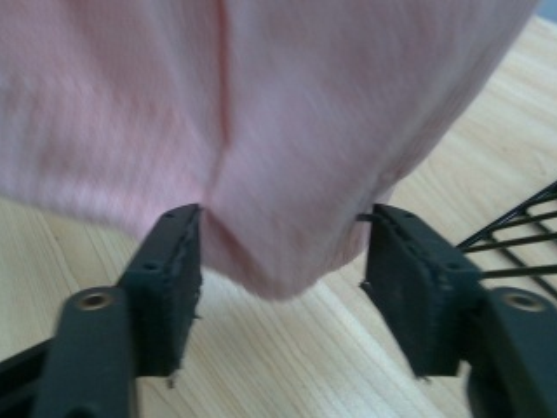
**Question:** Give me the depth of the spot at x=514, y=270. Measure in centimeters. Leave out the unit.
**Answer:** 22.1

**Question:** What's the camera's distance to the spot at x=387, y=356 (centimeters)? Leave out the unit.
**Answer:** 19.5

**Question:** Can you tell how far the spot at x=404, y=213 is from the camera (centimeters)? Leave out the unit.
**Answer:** 9.9

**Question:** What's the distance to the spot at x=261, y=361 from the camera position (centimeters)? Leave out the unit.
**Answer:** 19.3

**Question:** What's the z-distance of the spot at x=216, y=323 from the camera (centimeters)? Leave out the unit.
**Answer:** 20.6

